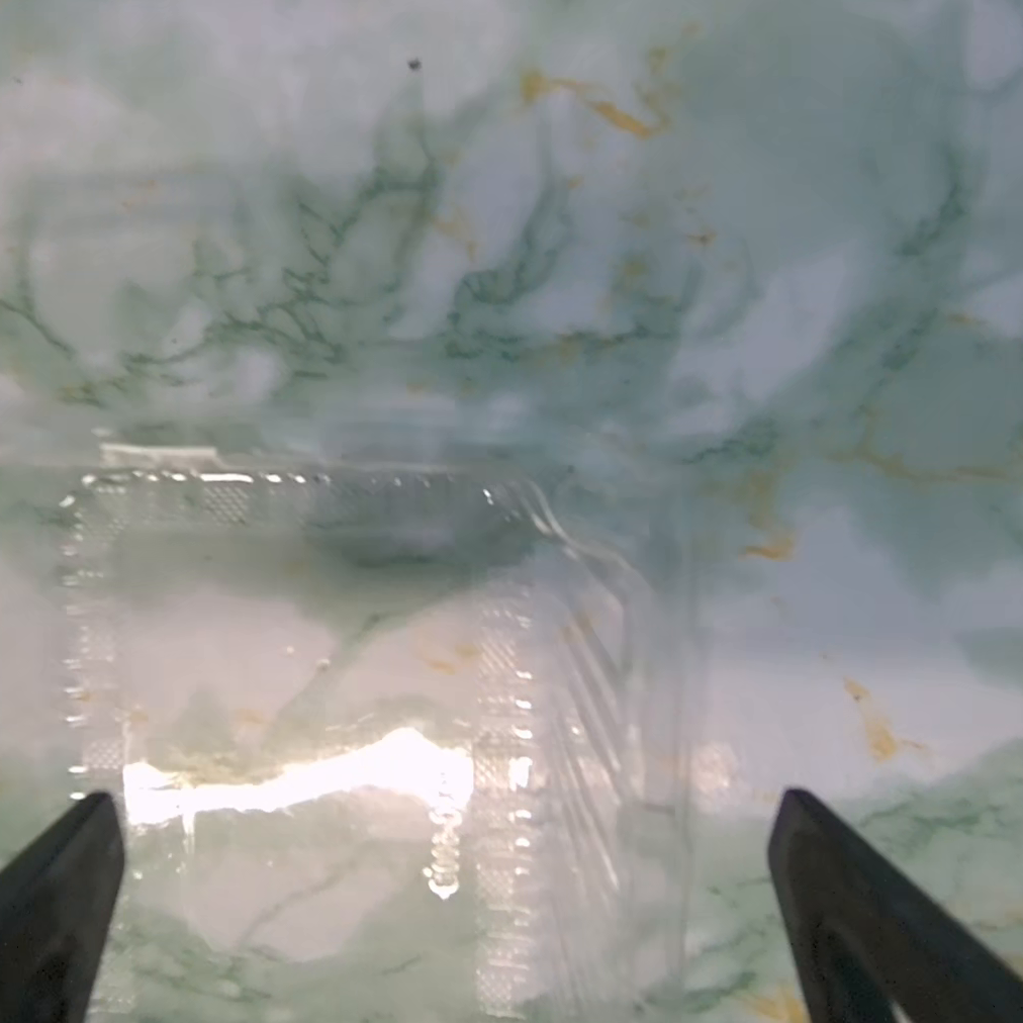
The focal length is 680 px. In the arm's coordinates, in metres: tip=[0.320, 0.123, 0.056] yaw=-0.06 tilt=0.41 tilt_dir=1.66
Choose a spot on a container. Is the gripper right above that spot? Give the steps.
Container: pixel (326, 636)
Going straight down, the gripper lands at: (444, 696)
Gap right in the image ≈ -0.024 m
Gap up in the image ≈ 0.012 m
Image right, in the arm's axes = (cos(yaw), sin(yaw)) = (cos(-0.06), sin(-0.06)) = (0.998, -0.060)
Image up, in the arm's axes = (-sin(yaw), cos(yaw)) = (0.060, 0.998)
Move = gap right × image right + gap up × image up = -0.024 × (0.998, -0.060) + 0.012 × (0.060, 0.998) = (-0.023, 0.013) m
Goal = tip + move = (0.320, 0.123) + (-0.023, 0.013) = (0.297, 0.136) m
Distance to move = √((-0.023)² + 0.013²) = 0.026 m
Lined up (within 0.02 m)? 0.026 ≥ 0.02, so no
